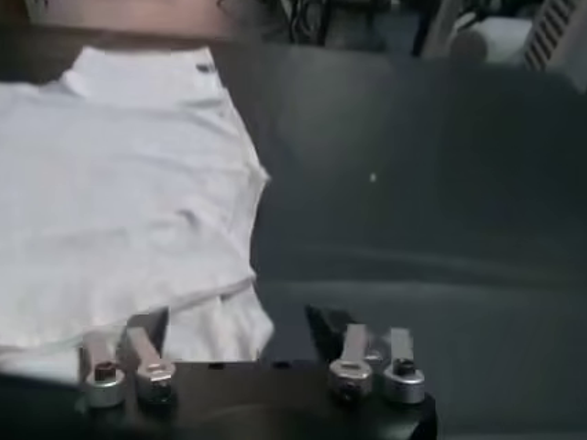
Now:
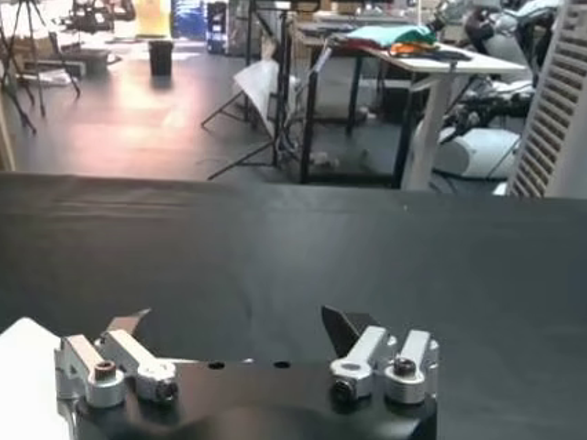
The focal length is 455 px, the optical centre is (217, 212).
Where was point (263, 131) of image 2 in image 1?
[280, 12]
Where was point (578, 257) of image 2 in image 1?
[523, 110]
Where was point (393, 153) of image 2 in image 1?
[410, 41]
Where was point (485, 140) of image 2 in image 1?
[506, 29]
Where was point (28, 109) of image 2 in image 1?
out of view
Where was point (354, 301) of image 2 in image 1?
[338, 128]
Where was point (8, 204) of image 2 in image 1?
[61, 49]
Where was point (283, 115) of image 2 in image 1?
out of view
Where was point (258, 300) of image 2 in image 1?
[265, 123]
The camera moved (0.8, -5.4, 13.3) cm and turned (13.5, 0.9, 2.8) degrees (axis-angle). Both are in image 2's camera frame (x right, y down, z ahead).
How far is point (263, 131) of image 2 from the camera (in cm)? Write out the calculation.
Match in image 1: (280, 12)
Lens distortion: small
Without the rotation = (280, 12) rotated by (-13.5, -0.9, -2.8) degrees = (262, 128)
Shift in y = 128 − 131 = -3 px, too small to triangulate
Estimated depth ≈ 335.6 cm
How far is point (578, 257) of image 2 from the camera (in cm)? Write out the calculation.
Match in image 1: (523, 110)
Lens distortion: small
Without the rotation = (523, 110) rotated by (-13.5, -0.9, -2.8) degrees = (502, 205)
Shift in x = 502 − 578 = -76 px
Pixels from centre = 502 − 217 = 285 px
Depth = (focal length × move right − pixels from centre × move ahead) ÷ shift = (455 × 0.8 − 285 × 13.3) ÷ (-76) = (364 − 3790.5) ÷ (-76) = -3426.5 ÷ (-76) = 45.1 cm
